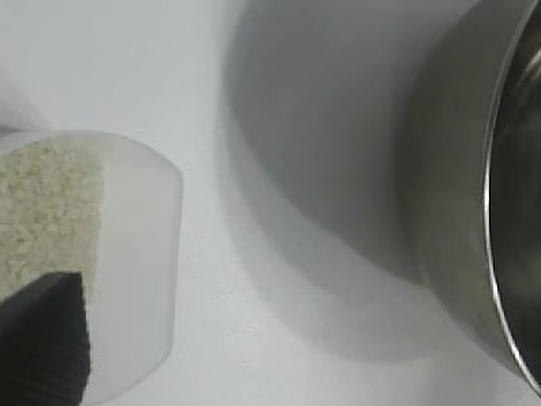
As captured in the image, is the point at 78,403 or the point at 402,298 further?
the point at 402,298

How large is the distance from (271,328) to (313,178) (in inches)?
2.82

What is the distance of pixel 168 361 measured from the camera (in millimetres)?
305

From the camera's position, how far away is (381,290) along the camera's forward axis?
35.7 centimetres

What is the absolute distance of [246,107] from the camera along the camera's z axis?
0.311 meters

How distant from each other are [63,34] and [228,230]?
0.105 m

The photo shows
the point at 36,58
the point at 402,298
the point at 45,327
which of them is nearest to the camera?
the point at 45,327

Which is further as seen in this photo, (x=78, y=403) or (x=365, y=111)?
(x=365, y=111)

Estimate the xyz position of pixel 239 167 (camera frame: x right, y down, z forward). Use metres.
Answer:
(-0.013, -0.016, 0.312)

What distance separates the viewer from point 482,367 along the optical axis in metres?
0.405

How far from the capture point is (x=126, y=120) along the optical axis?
283 millimetres

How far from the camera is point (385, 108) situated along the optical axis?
0.350 metres

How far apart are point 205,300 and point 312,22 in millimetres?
134

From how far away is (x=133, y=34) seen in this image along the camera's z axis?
280mm

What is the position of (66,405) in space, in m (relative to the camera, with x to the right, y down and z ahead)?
(-0.031, 0.031, 0.114)

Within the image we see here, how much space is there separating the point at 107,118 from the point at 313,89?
98mm

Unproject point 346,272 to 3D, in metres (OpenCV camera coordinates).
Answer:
(0.037, 0.034, 0.346)

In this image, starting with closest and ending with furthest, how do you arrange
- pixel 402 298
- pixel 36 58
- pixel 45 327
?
pixel 45 327
pixel 36 58
pixel 402 298

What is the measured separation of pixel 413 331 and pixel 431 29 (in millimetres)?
159

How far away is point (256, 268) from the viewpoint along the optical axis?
32.2 centimetres

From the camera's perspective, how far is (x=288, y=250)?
330 millimetres

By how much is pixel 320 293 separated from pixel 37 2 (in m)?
0.177

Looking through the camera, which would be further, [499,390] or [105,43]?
[499,390]
